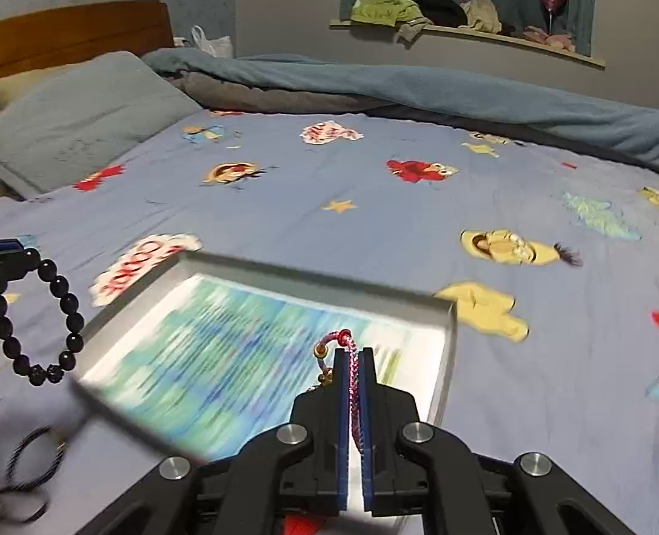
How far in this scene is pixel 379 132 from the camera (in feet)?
2.865

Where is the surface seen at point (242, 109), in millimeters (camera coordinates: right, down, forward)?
(-280, -498, 1084)

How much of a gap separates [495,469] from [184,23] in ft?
7.231

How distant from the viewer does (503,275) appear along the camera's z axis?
1.245 ft

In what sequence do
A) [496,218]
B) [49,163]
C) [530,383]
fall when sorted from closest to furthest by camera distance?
[530,383] → [496,218] → [49,163]

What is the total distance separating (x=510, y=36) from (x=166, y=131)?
2.055m

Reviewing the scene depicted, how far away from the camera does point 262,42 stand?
2.068 meters

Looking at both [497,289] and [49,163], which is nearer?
[497,289]

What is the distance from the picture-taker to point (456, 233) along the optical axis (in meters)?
0.463

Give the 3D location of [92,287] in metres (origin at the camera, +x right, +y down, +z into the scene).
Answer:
(-0.285, 0.023, 0.382)

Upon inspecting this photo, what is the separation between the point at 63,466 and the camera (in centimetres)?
20.0

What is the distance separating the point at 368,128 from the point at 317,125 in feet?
0.438

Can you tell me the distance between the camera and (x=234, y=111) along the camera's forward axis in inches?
43.30

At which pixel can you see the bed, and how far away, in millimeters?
(567, 334), 295 millimeters

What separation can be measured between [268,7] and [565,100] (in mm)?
1925

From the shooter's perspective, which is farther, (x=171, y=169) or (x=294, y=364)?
(x=171, y=169)

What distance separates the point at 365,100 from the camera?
0.998 m

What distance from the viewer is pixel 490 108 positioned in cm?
89.4

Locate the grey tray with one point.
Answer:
(448, 352)

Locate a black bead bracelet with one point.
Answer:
(42, 319)

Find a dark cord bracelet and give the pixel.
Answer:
[28, 471]
